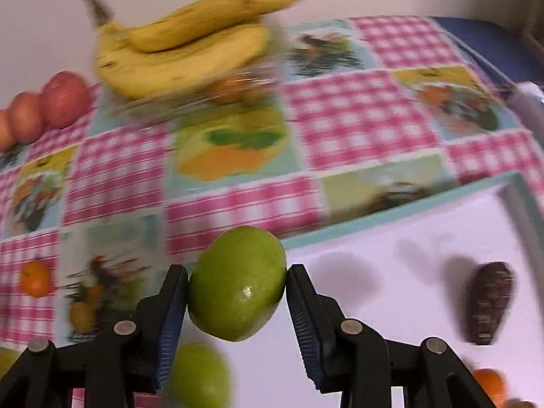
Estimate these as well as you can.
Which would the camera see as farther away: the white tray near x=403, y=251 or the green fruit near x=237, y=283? The white tray, it's more distant.
